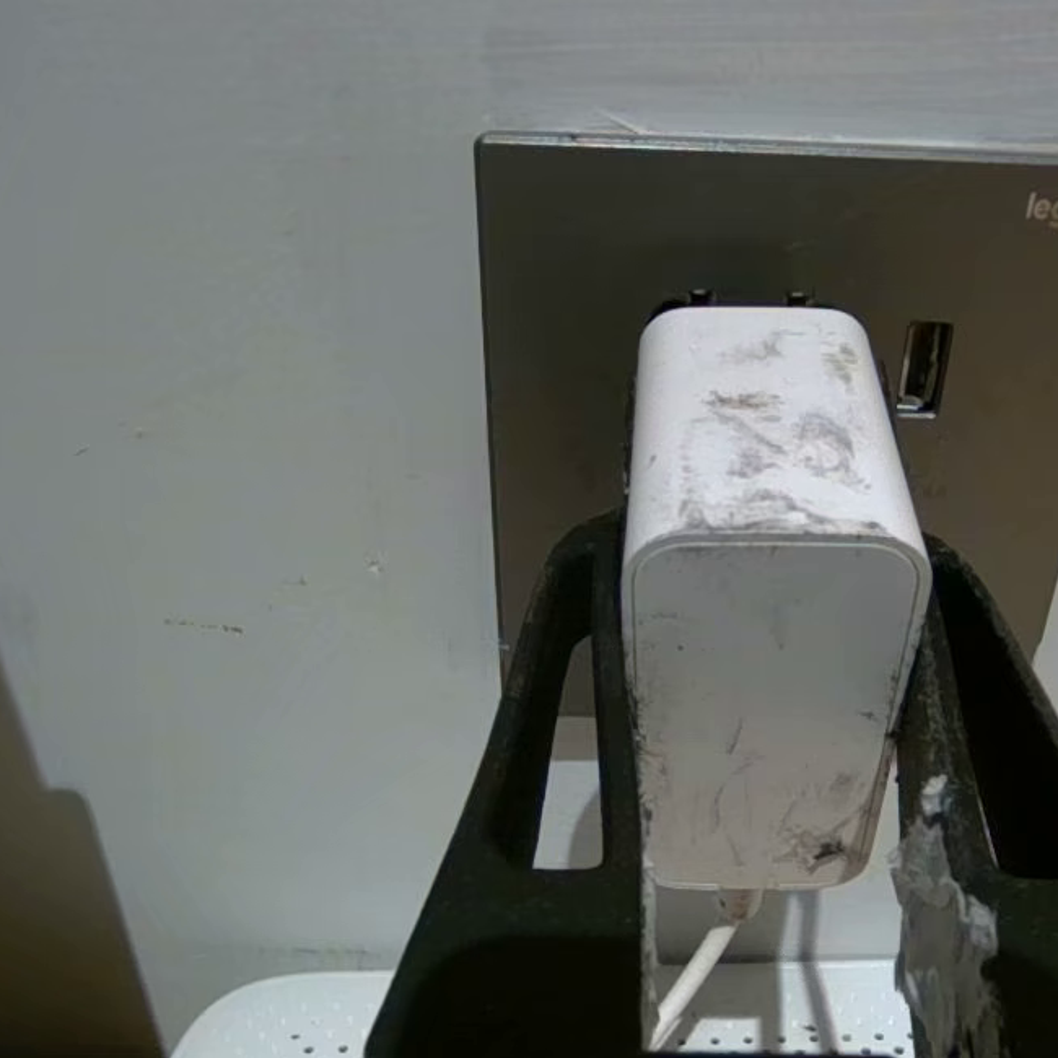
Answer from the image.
Query: Straight-line distance, the adapter @ (x=769, y=651) to the wall socket @ (x=599, y=293), in millimetres? A rough figure will do.
Result: About 60 mm
Query: The adapter @ (x=769, y=651) width, in millimetres? A rough figure will do.
Result: About 30 mm
Query: How long is the adapter @ (x=769, y=651), measured along its longest visible side, in millimetres? A rough figure will do.
Result: About 71 mm
Query: Okay, the adapter @ (x=769, y=651) versus the wall socket @ (x=599, y=293): which one's closer to the camera?
Result: The adapter
